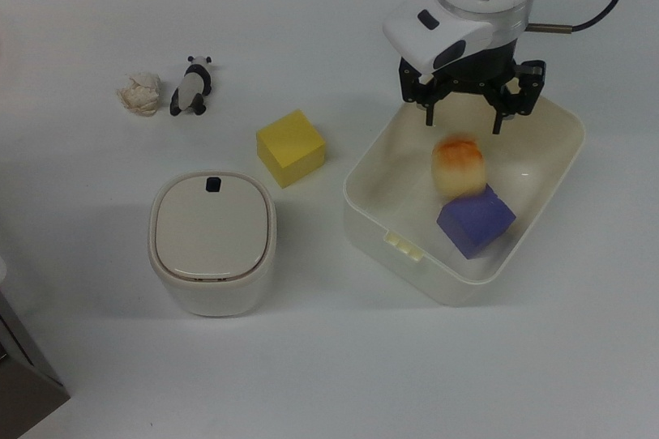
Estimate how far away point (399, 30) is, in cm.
62.3
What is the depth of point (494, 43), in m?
0.625
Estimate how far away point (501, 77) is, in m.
0.708
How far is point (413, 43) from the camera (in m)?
0.614
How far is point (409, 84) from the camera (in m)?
0.749
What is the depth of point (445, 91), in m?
0.739
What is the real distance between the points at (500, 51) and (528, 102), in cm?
10.3
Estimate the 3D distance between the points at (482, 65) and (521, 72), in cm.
6.8
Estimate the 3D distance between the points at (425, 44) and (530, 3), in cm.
9.5
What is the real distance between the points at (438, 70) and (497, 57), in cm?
7.6
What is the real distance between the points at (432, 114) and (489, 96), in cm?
7.8
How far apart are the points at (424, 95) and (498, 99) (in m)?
0.079
